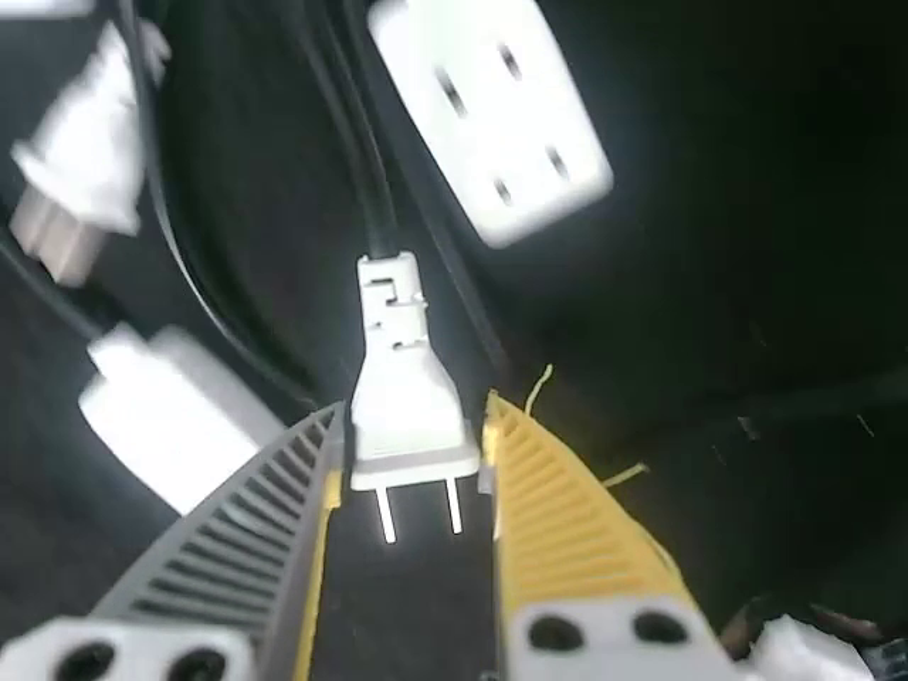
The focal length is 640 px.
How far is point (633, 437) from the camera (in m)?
0.188
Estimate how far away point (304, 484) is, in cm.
10.4
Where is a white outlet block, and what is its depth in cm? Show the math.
Location: (477, 70)
Edges: (422, 133), (564, 62)
Apparent size = √((564 − 422)² + (133 − 62)²) = 159 px
Physical size ≈ 3.3 cm
Distance from the camera = focal length × physical size / apparent size = 640 × 3.3 / 159 = 13.3 cm
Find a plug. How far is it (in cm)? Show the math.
Location: (80, 163)
Edges: (74, 286), (79, 76)
Apparent size = √((79 − 74)² + (286 − 76)²) = 210 px
Physical size ≈ 4.9 cm
Distance from the camera = focal length × physical size / apparent size = 640 × 4.9 / 210 = 14.9 cm
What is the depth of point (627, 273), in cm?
16.3
